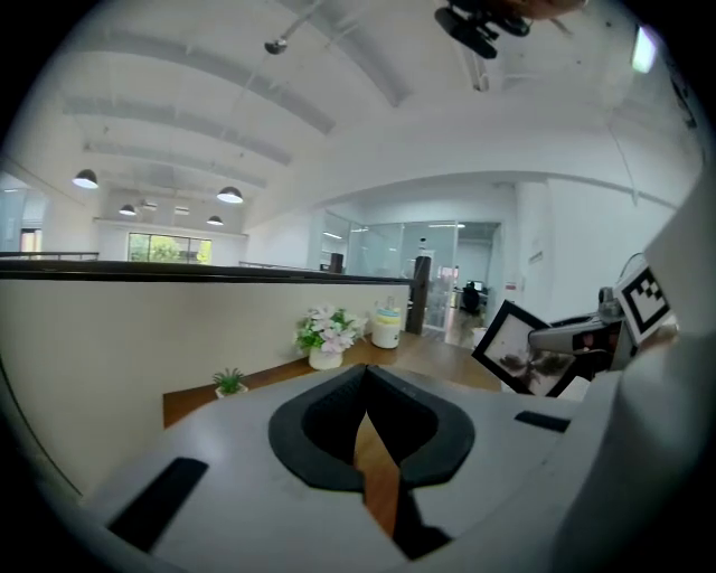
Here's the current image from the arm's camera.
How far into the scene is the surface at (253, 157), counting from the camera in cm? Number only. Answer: 274
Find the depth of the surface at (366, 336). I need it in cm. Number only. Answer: 79
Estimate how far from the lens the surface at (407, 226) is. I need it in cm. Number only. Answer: 385
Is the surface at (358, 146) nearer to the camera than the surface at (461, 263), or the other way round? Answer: surface at (358, 146)
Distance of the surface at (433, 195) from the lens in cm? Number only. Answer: 325
